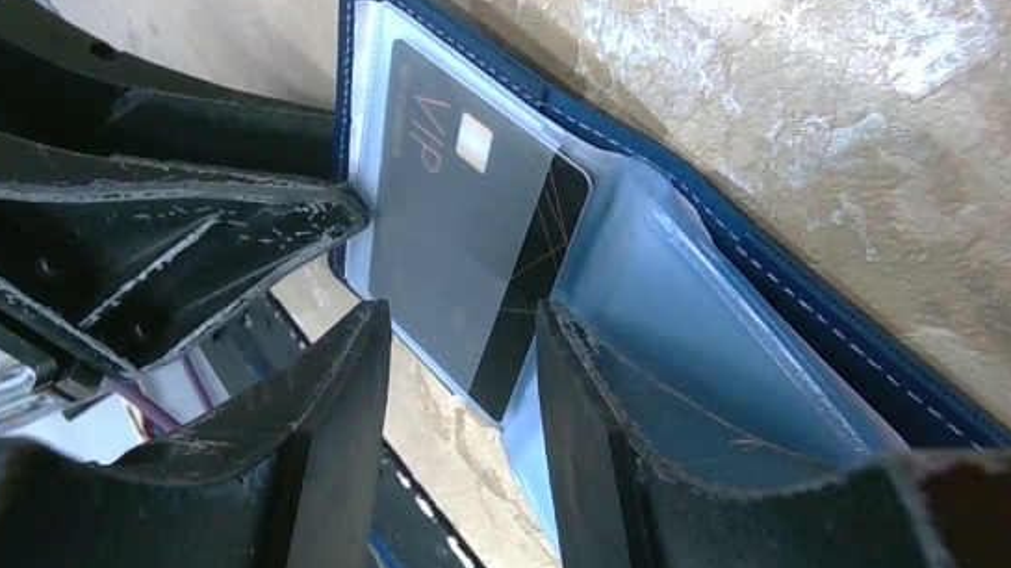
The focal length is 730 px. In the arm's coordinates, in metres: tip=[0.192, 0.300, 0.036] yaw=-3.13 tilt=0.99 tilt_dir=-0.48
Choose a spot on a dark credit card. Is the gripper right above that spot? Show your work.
Dark credit card: pixel (481, 203)
Where the gripper would land: (511, 294)
Error right in the image ≈ -0.008 m
Error up in the image ≈ 0.019 m
Image right, in the arm's axes = (cos(yaw), sin(yaw)) = (cos(-3.13), sin(-3.13)) = (-1.000, -0.012)
Image up, in the arm's axes = (-sin(yaw), cos(yaw)) = (0.012, -1.000)
Move = error right · image right + error up · image up = -0.008 · (-1.000, -0.012) + 0.019 · (0.012, -1.000) = (0.008, -0.019) m
Target = tip + move = (0.192, 0.300) + (0.008, -0.019) = (0.200, 0.281) m
Length of the move = √(0.008² + (-0.019)²) = 0.021 m
Lined up (within 0.02 m)? 0.021 ≥ 0.02, so no
